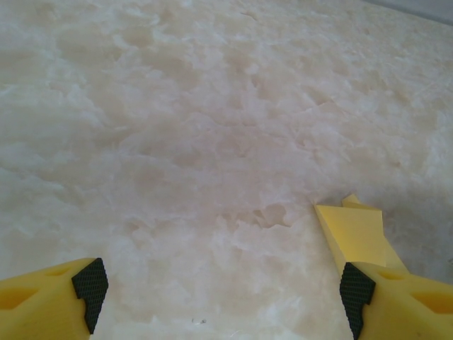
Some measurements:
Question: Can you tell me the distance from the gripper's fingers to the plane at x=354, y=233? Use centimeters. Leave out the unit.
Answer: 24.8

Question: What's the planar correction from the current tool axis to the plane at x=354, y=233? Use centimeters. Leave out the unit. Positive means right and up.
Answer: 14.0, -11.6

